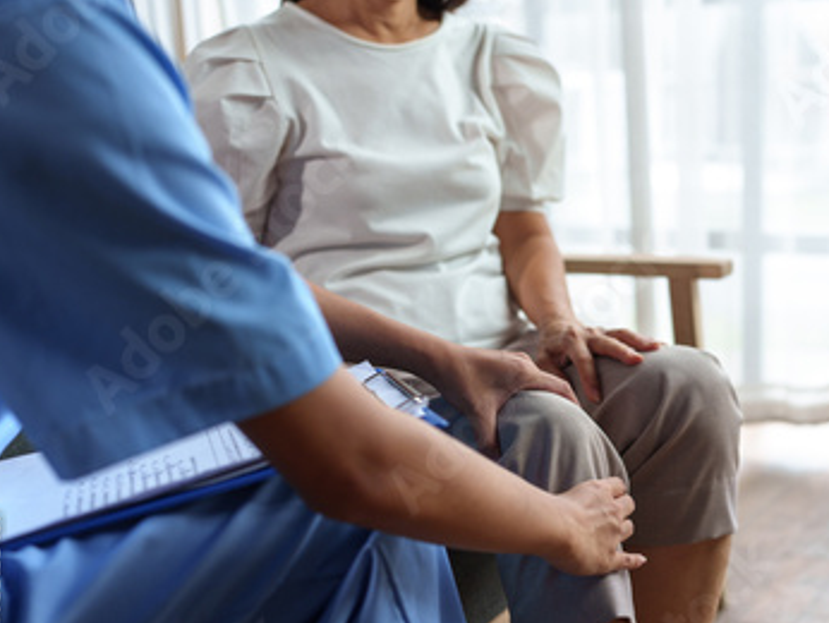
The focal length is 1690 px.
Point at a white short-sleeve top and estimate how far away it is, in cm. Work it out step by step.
Position in the image: (386, 156)
Edge pixels: (190, 56), (540, 209)
Apparent size = sqrt((540 - 190)^2 + (209 - 56)^2) = 382 px
True size: about 52.2 cm
Depth = focal length * true size / apparent size = 1690 * 52.2 / 382 = 230.9 cm
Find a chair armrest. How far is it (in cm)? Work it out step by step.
Position in the image: (674, 279)
Edge pixels: (564, 257), (698, 295)
Apparent size = sqrt((698 - 564)^2 + (295 - 257)^2) = 139 px
True size: about 20.8 cm
Depth = focal length * true size / apparent size = 1690 * 20.8 / 139 = 252.9 cm
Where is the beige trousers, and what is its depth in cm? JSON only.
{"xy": [633, 446], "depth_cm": 211.5}
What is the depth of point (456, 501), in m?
1.564
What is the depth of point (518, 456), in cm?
188.6
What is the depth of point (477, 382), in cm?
200.4
